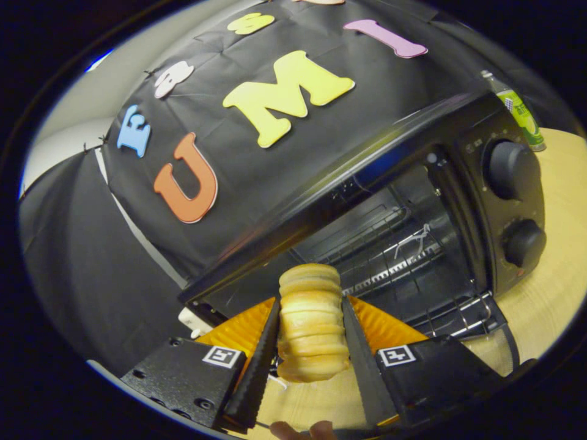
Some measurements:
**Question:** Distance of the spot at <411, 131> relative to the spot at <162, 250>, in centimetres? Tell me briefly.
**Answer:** distance from the spot at <162, 250> to the spot at <411, 131> is roughly 97.3 centimetres

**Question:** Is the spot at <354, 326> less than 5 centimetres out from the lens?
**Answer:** nope

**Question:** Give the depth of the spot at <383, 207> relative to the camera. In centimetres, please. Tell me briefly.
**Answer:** The distance from the camera to the spot at <383, 207> is 30.4 centimetres.

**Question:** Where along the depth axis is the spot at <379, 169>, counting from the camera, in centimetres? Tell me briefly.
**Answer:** The depth of the spot at <379, 169> is 7.9 centimetres.

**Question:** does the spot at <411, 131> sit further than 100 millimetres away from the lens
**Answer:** nope

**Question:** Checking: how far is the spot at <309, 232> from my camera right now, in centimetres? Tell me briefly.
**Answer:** Along the camera's viewing axis, the spot at <309, 232> is 9.9 centimetres out.

